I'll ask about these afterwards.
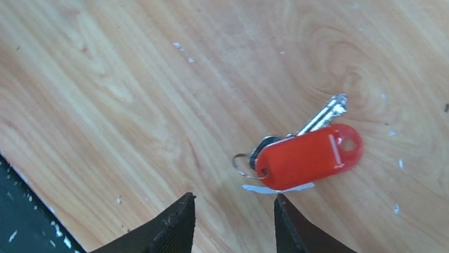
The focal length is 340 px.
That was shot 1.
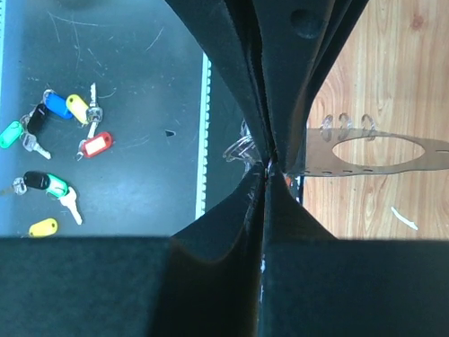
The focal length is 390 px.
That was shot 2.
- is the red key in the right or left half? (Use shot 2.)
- Left.
